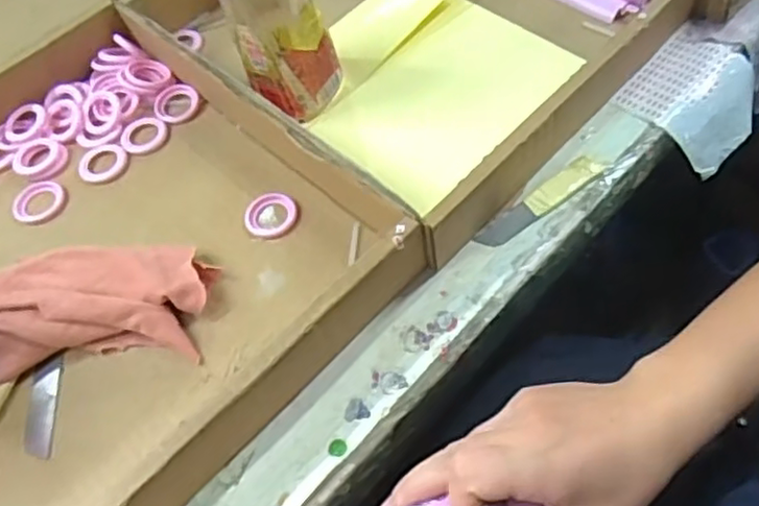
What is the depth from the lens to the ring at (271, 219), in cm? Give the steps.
Edge pixels: (243, 216), (300, 216)
Real size parallel to the image plane ≈ 4.1 cm
Size in pixels = 300 − 243 = 57 px
Focal length ≈ 690 px
Depth = focal length × real size ÷ size in pixels = 690 × 4.1 ÷ 57 = 49.6 cm
